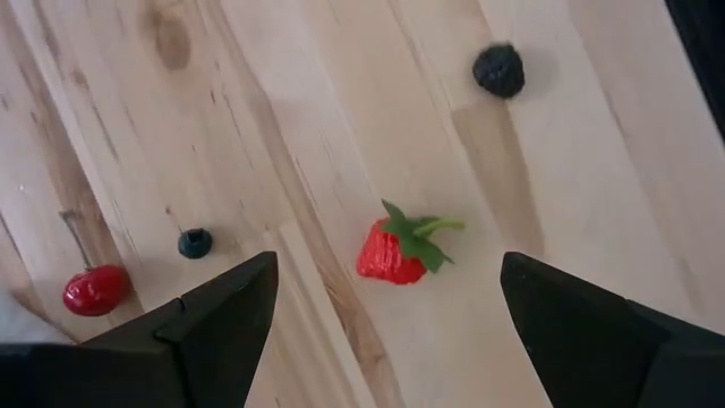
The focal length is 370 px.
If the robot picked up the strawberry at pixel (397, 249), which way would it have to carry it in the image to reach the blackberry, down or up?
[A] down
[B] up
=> B
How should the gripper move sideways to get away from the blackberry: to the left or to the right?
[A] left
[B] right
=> A
